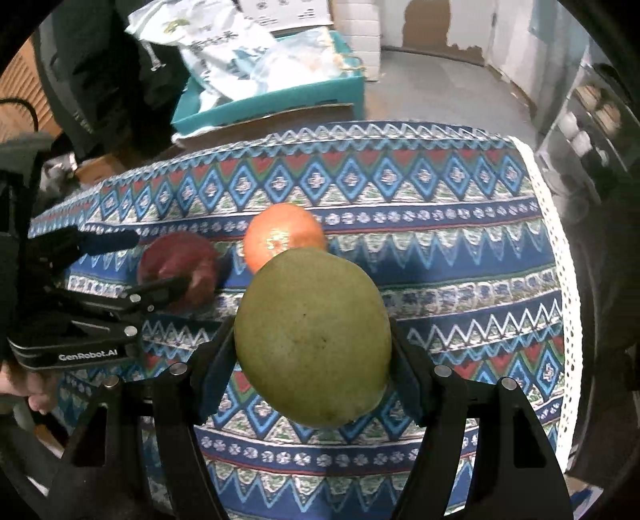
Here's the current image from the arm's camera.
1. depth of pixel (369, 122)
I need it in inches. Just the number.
9.1
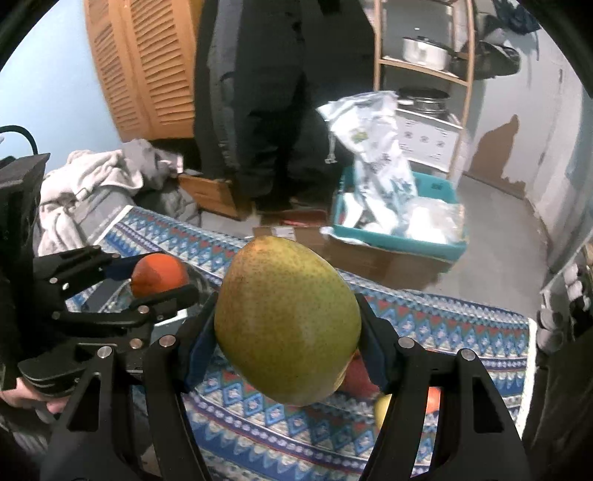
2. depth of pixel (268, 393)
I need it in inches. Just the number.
3.4
